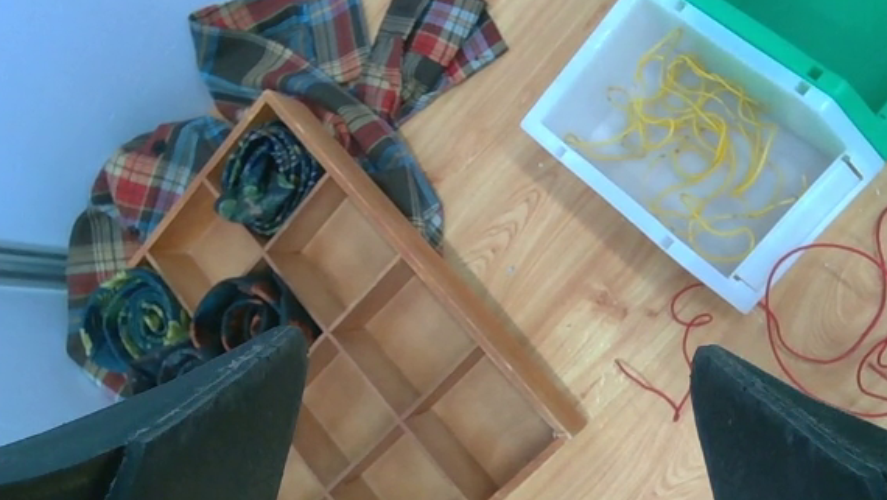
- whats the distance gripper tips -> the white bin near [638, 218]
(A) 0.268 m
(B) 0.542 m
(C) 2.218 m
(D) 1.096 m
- A
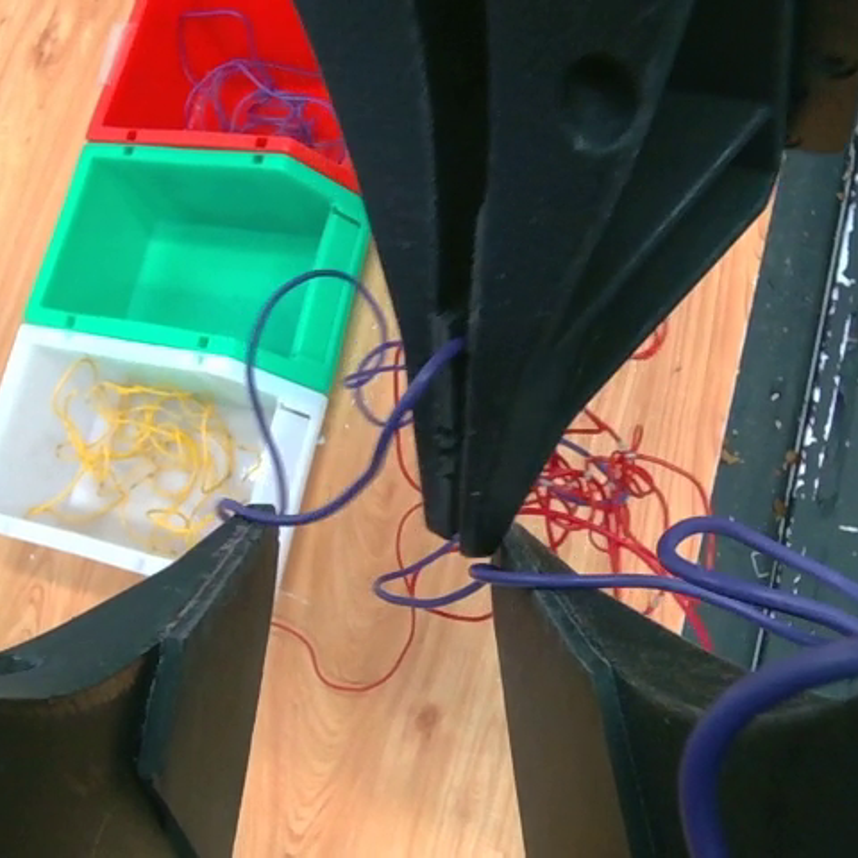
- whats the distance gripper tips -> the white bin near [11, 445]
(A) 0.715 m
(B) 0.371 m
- B
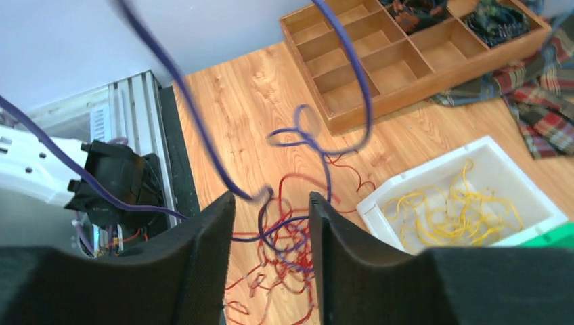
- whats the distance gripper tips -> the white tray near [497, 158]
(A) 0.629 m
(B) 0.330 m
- B
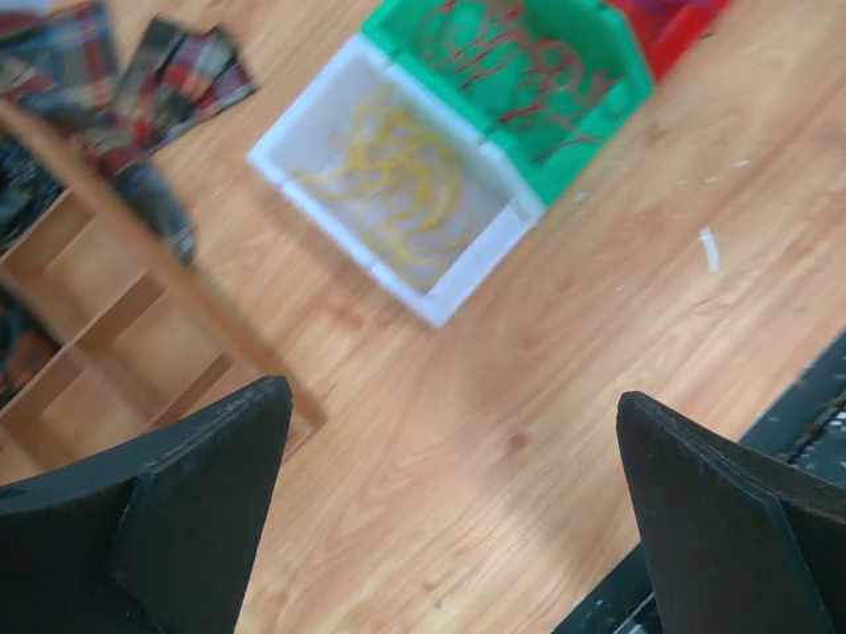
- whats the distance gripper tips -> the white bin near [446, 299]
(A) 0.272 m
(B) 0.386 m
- A
